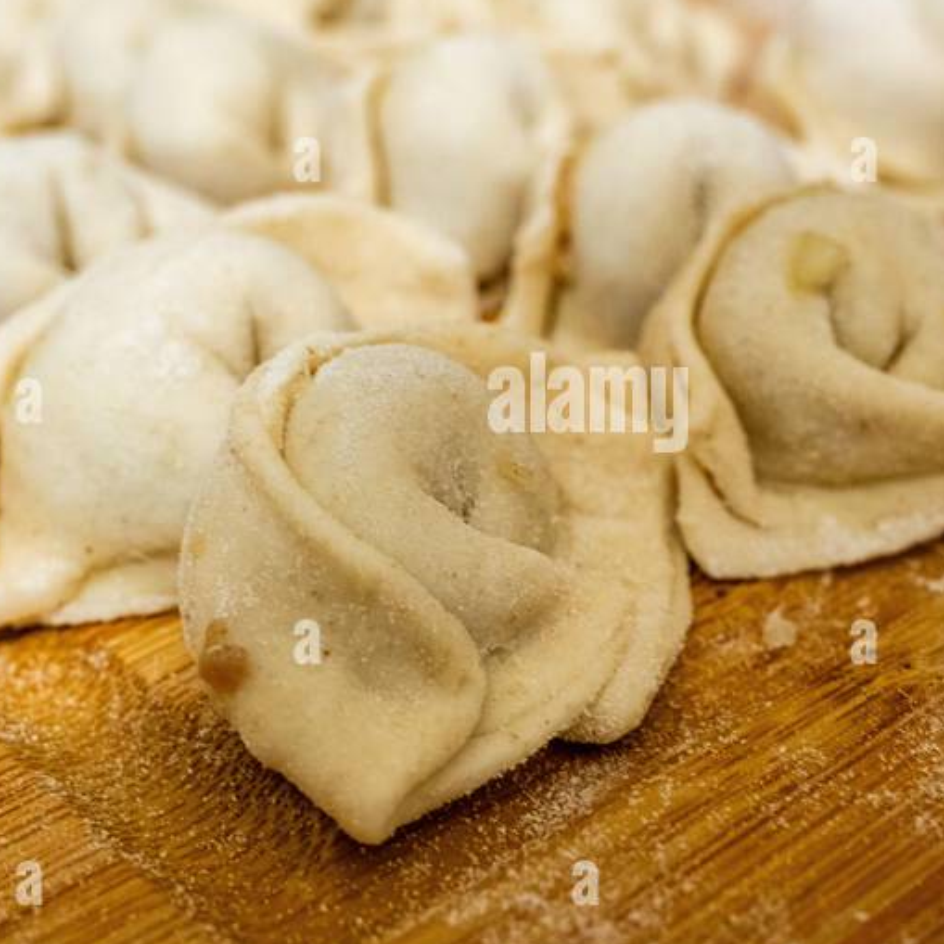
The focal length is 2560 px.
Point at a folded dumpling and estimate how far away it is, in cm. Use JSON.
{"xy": [425, 572], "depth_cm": 22.1}
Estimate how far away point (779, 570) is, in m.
0.246
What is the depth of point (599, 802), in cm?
21.8
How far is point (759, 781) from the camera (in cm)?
21.9
